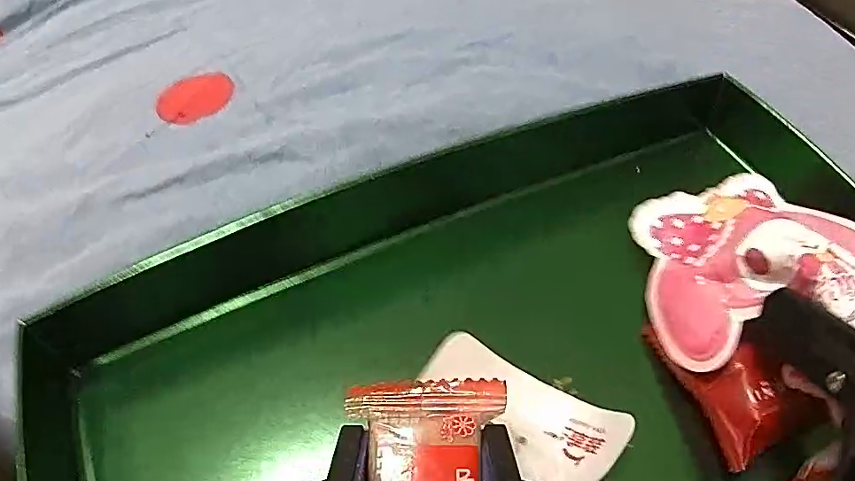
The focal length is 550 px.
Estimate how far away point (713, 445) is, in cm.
14.1
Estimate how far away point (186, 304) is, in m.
0.170
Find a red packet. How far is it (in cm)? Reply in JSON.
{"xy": [743, 406], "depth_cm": 12.4}
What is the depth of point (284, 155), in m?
0.216
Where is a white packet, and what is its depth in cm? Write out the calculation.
Position in the image: (547, 423)
Edges: (434, 353), (611, 469)
Size in the image = sqrt((611 - 434)^2 + (469 - 353)^2) = 212 px
Real size ≈ 5.9 cm
Distance from the camera = focal length * real size / size in the image = 550 * 5.9 / 212 = 15.3 cm
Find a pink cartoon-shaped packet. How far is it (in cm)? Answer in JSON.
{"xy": [726, 273], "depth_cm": 14.3}
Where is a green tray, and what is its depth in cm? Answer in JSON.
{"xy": [325, 210], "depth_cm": 17.0}
